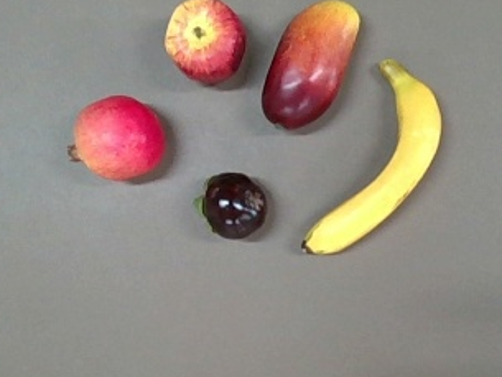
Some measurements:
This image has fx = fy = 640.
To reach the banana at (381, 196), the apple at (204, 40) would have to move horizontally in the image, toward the right.
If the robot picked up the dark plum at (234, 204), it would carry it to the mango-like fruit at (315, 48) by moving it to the right in the frame.
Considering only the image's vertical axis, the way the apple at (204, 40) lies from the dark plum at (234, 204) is up.
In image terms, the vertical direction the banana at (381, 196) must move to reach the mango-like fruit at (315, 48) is up.
